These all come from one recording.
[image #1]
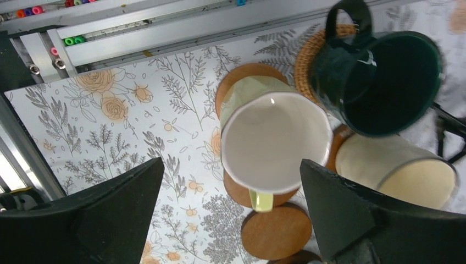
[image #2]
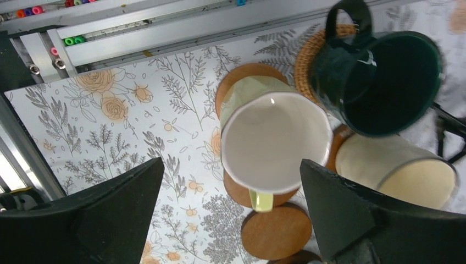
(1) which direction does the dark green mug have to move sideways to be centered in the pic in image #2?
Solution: Left.
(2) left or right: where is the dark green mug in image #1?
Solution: Right.
